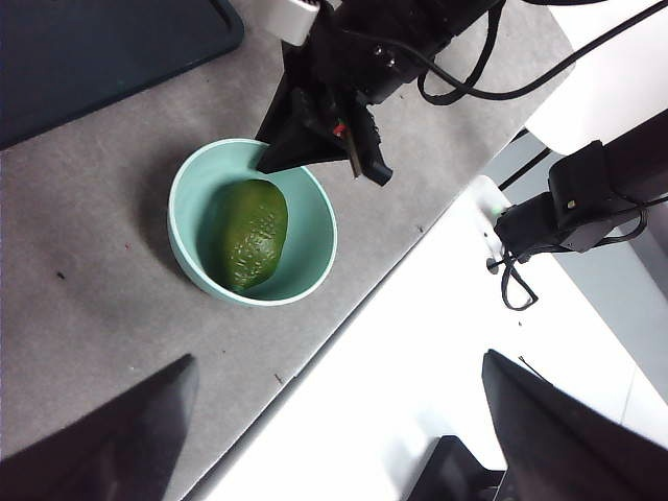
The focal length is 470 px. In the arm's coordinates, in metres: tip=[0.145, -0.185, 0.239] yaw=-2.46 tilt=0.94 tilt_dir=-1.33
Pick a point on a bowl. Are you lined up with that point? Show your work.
Bowl: at (225, 162)
Going straight down, the gripper lands at: (165, 437)
Error right in the picture ≈ 0.005 m
Error up in the picture ≈ 0.182 m
Picture right, in the arm's axes = (cos(yaw), sin(yaw)) = (cos(-2.46), sin(-2.46)) = (-0.777, -0.630)
Picture up, in the arm's axes = (-sin(yaw), cos(yaw)) = (0.630, -0.777)
Move = error right × picture right + error up × picture up = 0.005 × (-0.777, -0.630) + 0.182 × (0.630, -0.777) = (0.111, -0.145) m
Target = tip + move = (0.145, -0.185) + (0.111, -0.145) = (0.256, -0.330) m
Length of the move = √(0.111² + (-0.145)²) = 0.183 m
Lined up (within 0.02 m)? 0.183 ≥ 0.02, so no
